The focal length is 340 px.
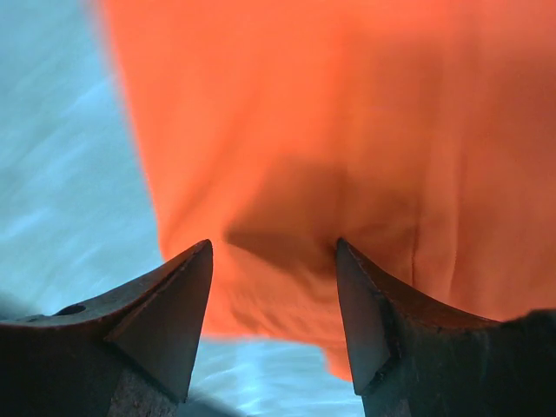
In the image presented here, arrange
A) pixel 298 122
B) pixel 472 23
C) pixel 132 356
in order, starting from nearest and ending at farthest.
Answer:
pixel 132 356 < pixel 472 23 < pixel 298 122

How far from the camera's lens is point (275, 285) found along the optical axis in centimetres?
17.5

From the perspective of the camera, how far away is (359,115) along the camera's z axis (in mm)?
121

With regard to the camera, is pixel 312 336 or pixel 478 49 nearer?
pixel 478 49

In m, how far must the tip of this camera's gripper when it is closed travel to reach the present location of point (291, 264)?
0.020

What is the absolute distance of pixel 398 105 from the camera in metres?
0.115

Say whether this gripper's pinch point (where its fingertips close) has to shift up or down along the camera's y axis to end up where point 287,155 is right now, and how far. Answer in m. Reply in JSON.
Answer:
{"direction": "up", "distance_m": 0.039}

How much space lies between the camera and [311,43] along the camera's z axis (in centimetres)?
11.3

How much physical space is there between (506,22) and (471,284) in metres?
0.099

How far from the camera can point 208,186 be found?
155 mm

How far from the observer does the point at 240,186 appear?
150mm

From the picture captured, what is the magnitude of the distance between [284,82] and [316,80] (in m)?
0.012

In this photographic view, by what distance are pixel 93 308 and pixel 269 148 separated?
85 mm

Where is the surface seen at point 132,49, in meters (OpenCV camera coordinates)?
(-0.059, -0.061, 0.131)

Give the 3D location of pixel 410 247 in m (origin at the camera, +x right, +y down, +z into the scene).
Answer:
(0.052, 0.017, 0.142)

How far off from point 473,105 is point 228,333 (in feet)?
0.568

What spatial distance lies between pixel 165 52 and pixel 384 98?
0.083 m

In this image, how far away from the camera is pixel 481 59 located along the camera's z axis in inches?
4.02

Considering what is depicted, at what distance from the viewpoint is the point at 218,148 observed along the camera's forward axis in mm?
143

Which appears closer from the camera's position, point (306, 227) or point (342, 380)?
point (306, 227)

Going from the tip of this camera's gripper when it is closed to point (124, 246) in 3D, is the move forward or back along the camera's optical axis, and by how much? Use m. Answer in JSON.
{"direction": "forward", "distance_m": 0.044}

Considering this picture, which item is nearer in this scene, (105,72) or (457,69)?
(457,69)

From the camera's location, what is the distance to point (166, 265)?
4.40 inches

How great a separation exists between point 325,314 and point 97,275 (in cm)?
14.6

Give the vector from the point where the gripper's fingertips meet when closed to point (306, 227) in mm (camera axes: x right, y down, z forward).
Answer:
(15, -9, 2)

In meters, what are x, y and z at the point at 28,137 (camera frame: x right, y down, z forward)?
(-0.130, -0.035, 0.170)

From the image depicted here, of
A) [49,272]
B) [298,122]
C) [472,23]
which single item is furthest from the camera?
[49,272]
